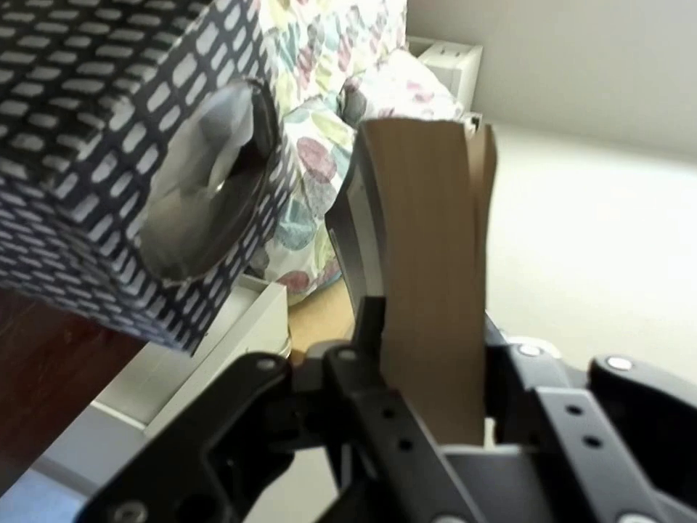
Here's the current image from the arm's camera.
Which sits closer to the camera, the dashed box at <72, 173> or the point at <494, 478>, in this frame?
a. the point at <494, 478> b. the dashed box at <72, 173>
a
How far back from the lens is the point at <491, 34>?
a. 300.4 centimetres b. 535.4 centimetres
a
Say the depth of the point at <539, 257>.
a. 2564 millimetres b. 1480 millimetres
a
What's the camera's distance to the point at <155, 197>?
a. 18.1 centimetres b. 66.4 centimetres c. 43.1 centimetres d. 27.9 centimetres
a
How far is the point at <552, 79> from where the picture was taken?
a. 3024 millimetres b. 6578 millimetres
a
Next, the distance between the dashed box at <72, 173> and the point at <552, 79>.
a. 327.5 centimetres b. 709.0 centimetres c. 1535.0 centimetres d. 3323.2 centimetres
a
